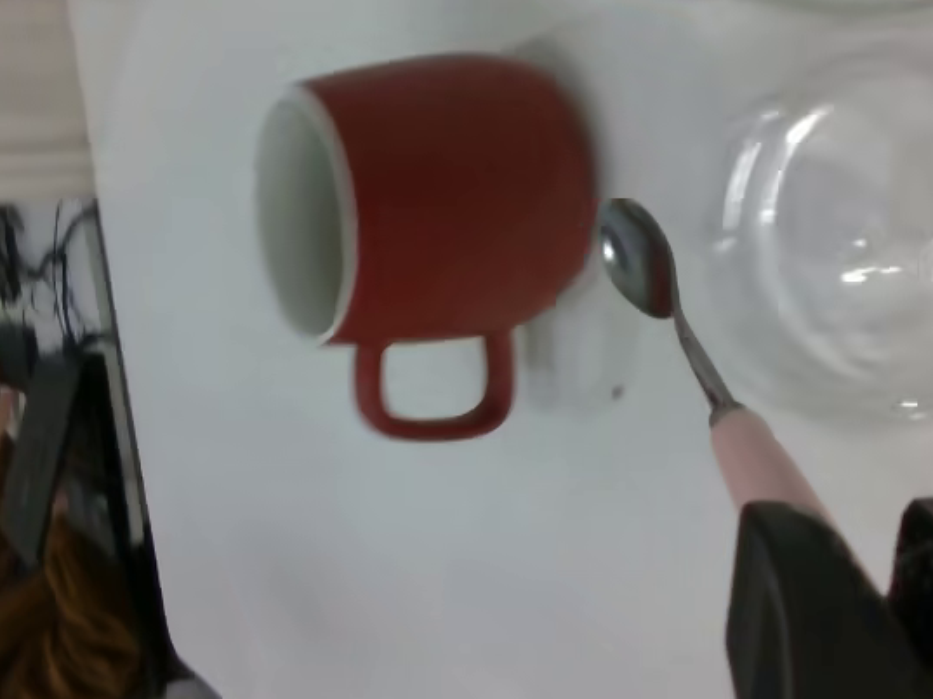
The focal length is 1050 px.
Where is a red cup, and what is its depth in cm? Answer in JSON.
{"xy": [430, 219], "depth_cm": 29.9}
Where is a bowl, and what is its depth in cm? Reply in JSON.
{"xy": [871, 239], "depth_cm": 25.4}
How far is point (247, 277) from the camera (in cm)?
62.9
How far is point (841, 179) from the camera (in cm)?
25.9
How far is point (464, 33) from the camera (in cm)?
39.2
